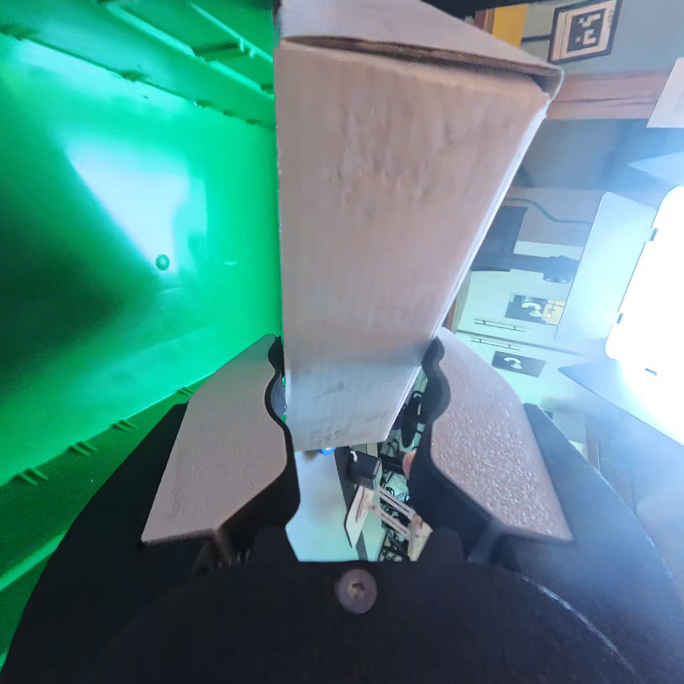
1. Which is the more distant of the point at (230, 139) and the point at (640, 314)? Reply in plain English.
It would be the point at (640, 314).
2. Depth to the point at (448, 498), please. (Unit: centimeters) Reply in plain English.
The camera is 6.5 cm from the point at (448, 498).
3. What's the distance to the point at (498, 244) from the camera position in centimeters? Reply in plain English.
Roughly 221.8 cm.
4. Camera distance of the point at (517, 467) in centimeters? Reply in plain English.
About 7.0 cm.
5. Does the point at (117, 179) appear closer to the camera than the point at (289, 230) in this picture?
No.
